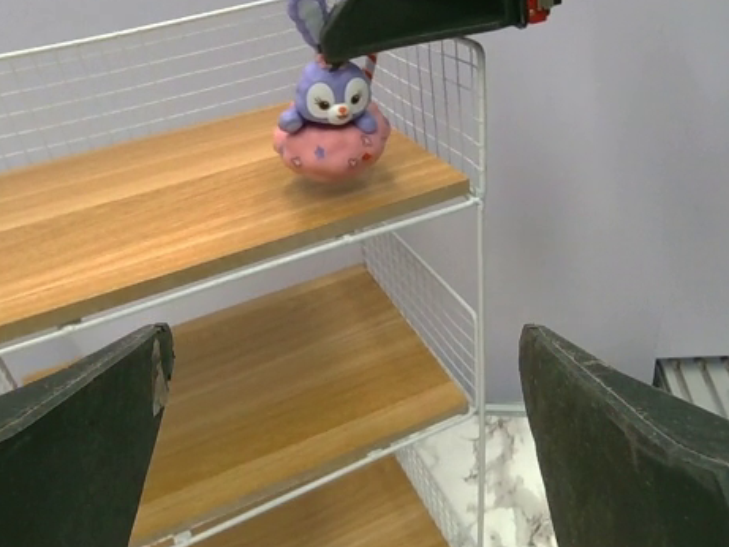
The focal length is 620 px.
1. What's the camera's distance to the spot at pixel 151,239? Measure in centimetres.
29.9 cm
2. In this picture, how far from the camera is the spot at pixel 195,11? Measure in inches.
22.9 in
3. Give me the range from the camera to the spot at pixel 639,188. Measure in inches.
24.6 in
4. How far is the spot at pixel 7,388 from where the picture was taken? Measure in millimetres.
461 mm
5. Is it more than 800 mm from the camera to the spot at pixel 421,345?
no
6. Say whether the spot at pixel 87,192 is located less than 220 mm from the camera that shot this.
no
